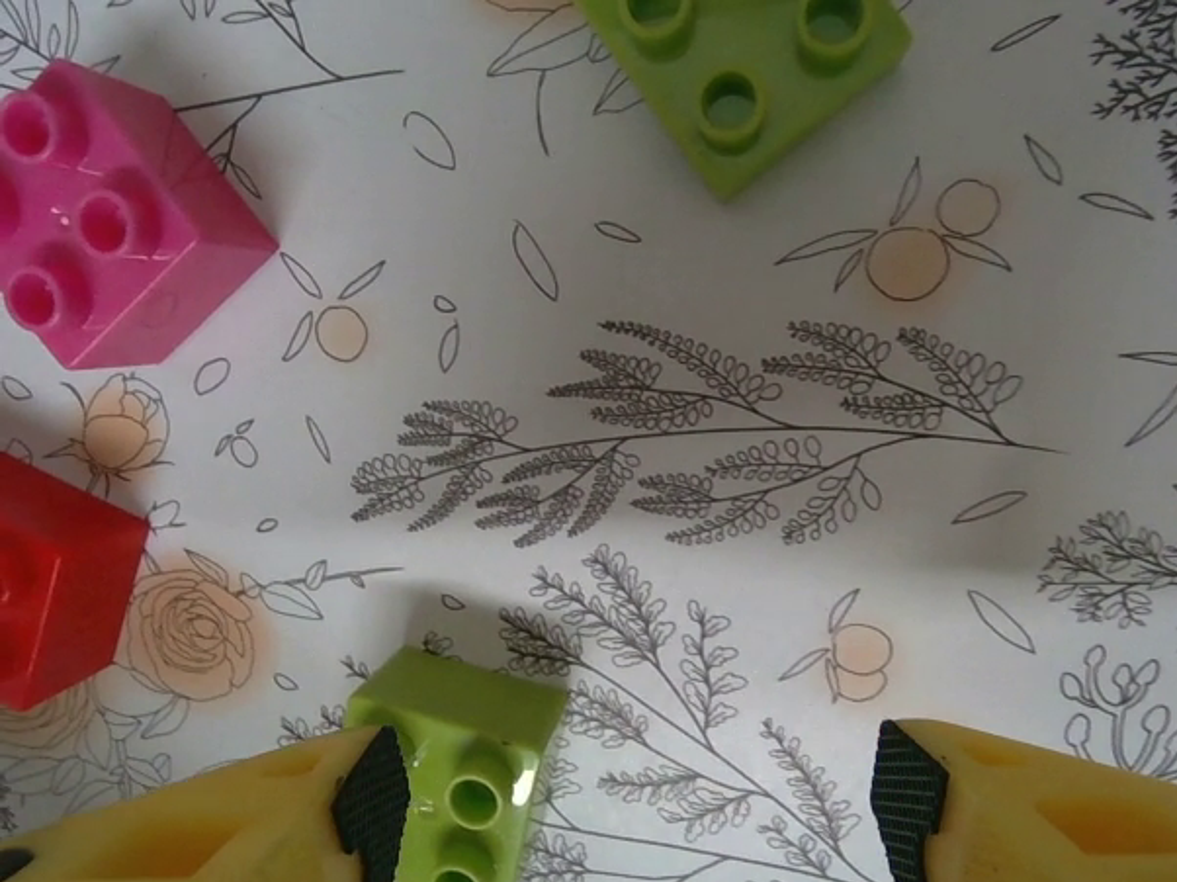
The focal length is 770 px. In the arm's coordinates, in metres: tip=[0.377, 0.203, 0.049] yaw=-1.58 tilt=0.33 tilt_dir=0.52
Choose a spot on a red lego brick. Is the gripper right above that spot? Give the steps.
Red lego brick: at (71, 548)
Going straight down, the gripper lands at: (673, 649)
Error right in the picture ≈ -0.096 m
Error up in the picture ≈ 0.020 m
Picture right, in the arm's axes = (cos(yaw), sin(yaw)) = (cos(-1.58), sin(-1.58)) = (-0.009, -1.000)
Picture up, in the arm's axes = (-sin(yaw), cos(yaw)) = (1.000, -0.009)
Move = error right * picture right + error up * picture up = -0.096 * (-0.009, -1.000) + 0.020 * (1.000, -0.009) = (0.021, 0.096) m
Target = tip + move = (0.377, 0.203) + (0.021, 0.096) = (0.398, 0.299) m
Distance to move = sqrt(0.021^2 + 0.096^2) = 0.098 m
Lined up (within 0.02 m)? 0.098 >= 0.02, so no
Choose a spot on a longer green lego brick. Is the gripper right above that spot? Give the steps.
Longer green lego brick: at (740, 77)
Going straight down, the gripper lands at: (673, 649)
Error right in the picture ≈ 0.011 m
Error up in the picture ≈ 0.085 m
Picture right, in the arm's axes = (cos(yaw), sin(yaw)) = (cos(-1.58), sin(-1.58)) = (-0.009, -1.000)
Picture up, in the arm's axes = (-sin(yaw), cos(yaw)) = (1.000, -0.009)
Move = error right * picture right + error up * picture up = 0.011 * (-0.009, -1.000) + 0.085 * (1.000, -0.009) = (0.085, -0.012) m
Target = tip + move = (0.377, 0.203) + (0.085, -0.012) = (0.462, 0.191) m
Distance to move = sqrt(0.085^2 + (-0.012)^2) = 0.086 m
Lined up (within 0.02 m)? 0.086 >= 0.02, so no
